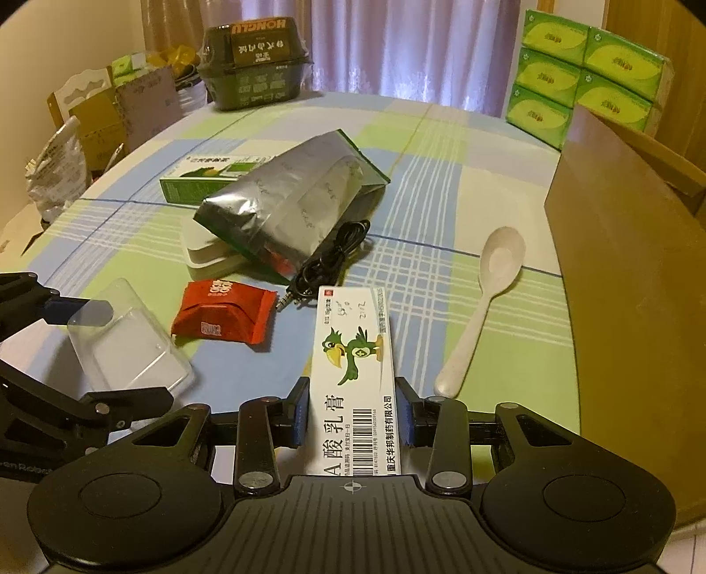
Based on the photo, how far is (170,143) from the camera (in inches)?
16.30

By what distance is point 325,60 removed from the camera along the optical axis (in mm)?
1140

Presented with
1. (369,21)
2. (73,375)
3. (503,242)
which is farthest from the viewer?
(369,21)

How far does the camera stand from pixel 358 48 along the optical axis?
1090mm

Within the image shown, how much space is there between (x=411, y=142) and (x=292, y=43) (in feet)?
1.01

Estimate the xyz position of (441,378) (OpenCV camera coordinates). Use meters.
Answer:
(0.050, 0.040, 0.177)

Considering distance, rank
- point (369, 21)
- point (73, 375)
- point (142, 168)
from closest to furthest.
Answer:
1. point (73, 375)
2. point (142, 168)
3. point (369, 21)

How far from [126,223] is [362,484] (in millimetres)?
351

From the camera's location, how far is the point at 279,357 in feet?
0.61

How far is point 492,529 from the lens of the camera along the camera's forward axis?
1.68 inches

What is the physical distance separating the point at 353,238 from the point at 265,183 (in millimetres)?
75

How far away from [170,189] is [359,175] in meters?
0.20

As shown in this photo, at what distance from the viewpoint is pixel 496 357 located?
0.622 ft

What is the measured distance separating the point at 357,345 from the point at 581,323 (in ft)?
0.53

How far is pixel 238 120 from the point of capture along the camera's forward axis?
466 millimetres

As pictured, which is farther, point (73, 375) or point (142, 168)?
point (142, 168)

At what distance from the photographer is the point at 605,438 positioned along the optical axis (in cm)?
12.2

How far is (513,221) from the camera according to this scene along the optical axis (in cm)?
28.8

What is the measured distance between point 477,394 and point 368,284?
10.4 centimetres

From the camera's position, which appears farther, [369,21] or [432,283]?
[369,21]

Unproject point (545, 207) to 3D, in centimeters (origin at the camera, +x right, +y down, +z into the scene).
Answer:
(21.3, -10.9, 30.6)

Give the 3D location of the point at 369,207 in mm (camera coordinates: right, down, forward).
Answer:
(16, -90, 291)

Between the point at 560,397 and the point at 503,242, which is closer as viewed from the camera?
the point at 560,397
